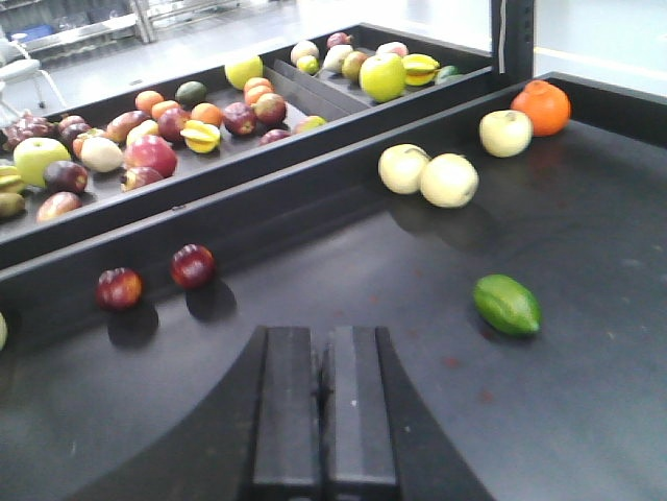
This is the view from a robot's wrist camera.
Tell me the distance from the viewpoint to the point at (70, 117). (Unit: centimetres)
Roughly 135.7 centimetres.

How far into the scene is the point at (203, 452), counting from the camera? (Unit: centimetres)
7.6 centimetres from the camera.

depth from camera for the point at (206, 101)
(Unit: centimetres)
I'd say 151.3 centimetres.

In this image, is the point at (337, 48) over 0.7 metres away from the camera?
Yes.

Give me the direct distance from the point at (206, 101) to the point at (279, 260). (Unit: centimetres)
Roughly 88.7 centimetres in a straight line.

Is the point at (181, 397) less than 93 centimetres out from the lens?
Yes.

